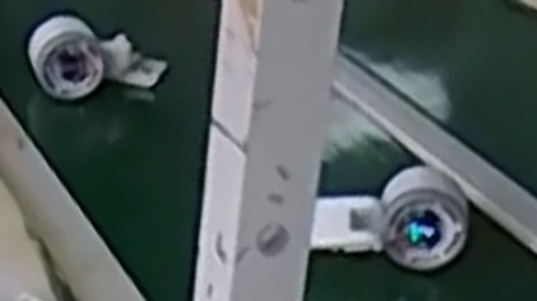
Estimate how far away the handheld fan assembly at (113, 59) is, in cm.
120.3
